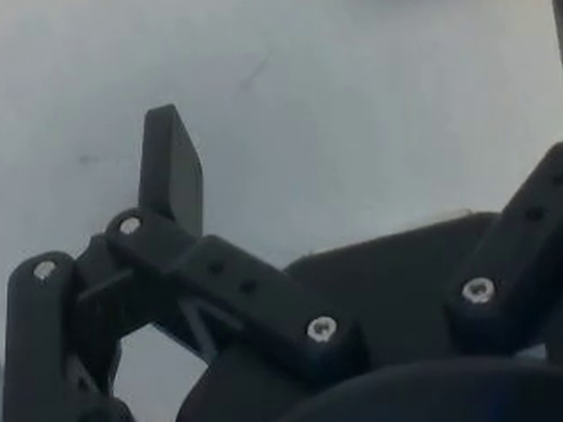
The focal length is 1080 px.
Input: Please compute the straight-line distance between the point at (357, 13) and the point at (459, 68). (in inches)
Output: 1.9in
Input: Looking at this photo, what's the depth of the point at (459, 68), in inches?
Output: 16.3in
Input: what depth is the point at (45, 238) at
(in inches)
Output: 17.1in
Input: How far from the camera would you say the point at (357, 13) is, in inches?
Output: 15.6in
